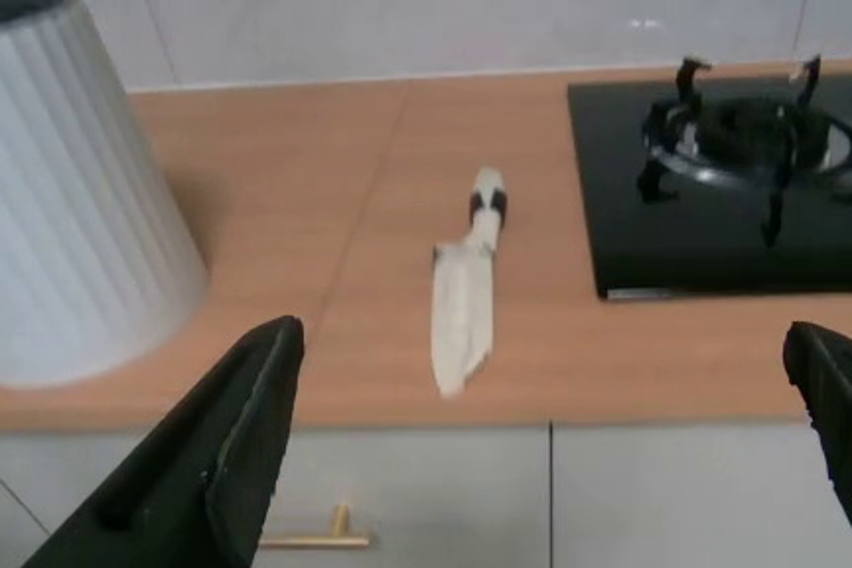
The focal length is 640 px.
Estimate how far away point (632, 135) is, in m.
0.56
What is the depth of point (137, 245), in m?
0.40
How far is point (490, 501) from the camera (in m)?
0.47
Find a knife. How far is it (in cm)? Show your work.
Position in the image: (462, 306)
Edge pixels: (432, 279), (494, 285)
Span in pixels = √((494 - 432)² + (285 - 279)²) = 62 px
True span ≈ 4.1 cm
Distance from the camera = focal length · true span / span in pixels = 640 · 4.1 / 62 = 42.3 cm
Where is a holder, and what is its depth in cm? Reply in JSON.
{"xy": [26, 208], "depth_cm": 34.3}
